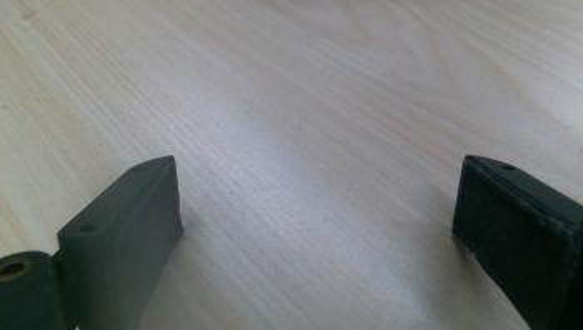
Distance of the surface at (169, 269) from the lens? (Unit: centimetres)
9.7 centimetres

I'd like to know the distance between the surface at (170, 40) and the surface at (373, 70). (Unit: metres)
0.076 metres

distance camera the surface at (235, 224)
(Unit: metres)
0.102 metres

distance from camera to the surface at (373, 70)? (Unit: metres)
0.127 metres

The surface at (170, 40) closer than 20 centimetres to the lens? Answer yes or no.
yes

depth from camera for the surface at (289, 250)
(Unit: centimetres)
9.9 centimetres

